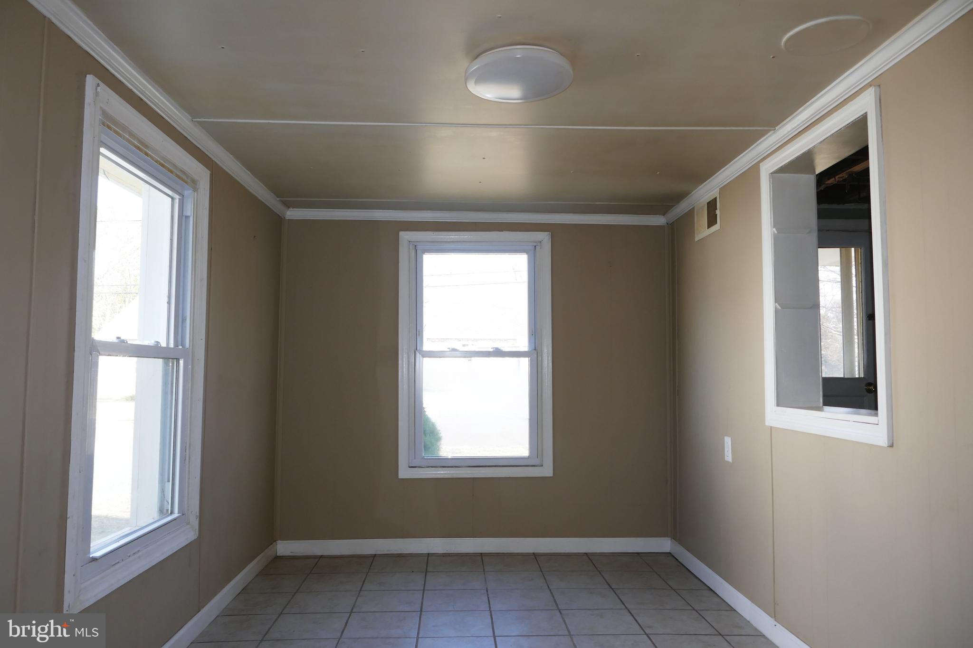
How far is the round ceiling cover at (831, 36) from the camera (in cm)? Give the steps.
Edge pixels: (780, 46), (872, 25)
Actual size ≈ 27.5 cm
Apparent size = √((872 - 780)² + (46 - 25)²) = 94 px
Focal length ≈ 680 px
Distance from the camera = focal length × actual size / apparent size = 680 × 27.5 / 94 = 198.9 cm
